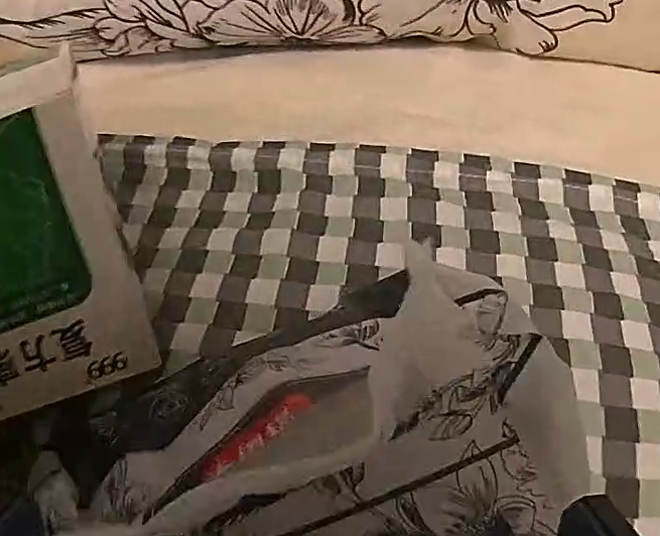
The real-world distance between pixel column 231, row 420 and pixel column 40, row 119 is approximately 7.4 cm.
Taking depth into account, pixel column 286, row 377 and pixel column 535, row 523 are 6.3 cm apart.
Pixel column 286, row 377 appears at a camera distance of 13.2 cm.
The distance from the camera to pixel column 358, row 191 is 21.5 cm.
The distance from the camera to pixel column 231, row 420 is 12.9 cm.
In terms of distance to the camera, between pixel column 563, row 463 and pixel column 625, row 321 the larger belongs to pixel column 625, row 321.
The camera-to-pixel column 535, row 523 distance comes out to 12.1 cm.
